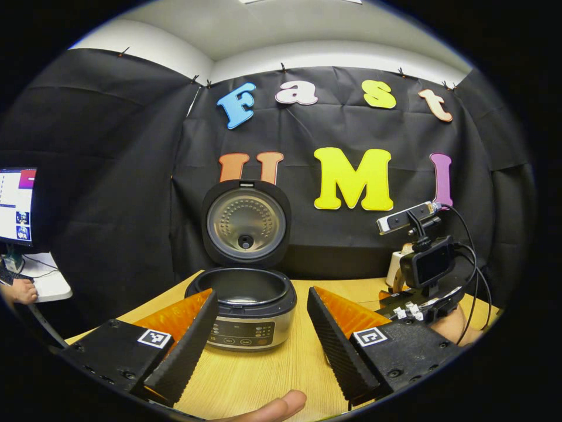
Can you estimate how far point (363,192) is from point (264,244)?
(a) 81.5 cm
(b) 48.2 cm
(b)
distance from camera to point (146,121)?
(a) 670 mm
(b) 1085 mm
(a)
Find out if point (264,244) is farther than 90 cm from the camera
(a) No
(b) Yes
(a)
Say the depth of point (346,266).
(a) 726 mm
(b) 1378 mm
(a)
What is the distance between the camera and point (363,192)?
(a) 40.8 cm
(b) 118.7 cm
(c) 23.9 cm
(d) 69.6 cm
(d)
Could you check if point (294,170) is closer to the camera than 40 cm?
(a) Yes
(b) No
(b)
